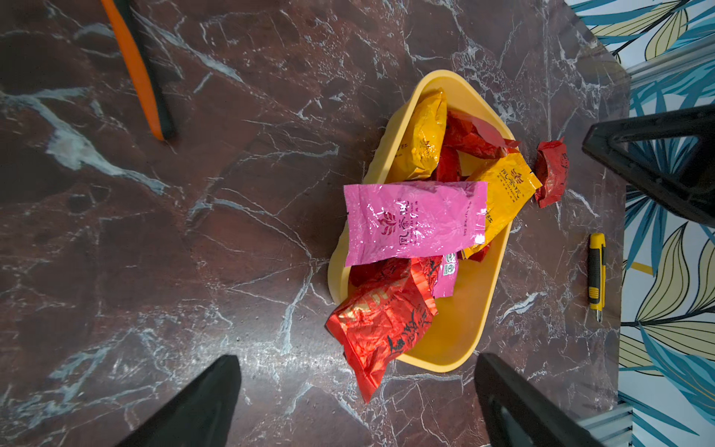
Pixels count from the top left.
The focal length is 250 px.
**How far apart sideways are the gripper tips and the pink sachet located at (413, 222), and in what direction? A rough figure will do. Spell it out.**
right: four centimetres

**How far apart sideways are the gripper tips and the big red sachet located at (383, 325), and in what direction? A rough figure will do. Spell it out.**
right: two centimetres

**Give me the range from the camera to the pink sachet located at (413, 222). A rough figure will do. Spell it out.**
eighteen centimetres

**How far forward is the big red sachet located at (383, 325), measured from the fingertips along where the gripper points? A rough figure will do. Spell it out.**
six centimetres

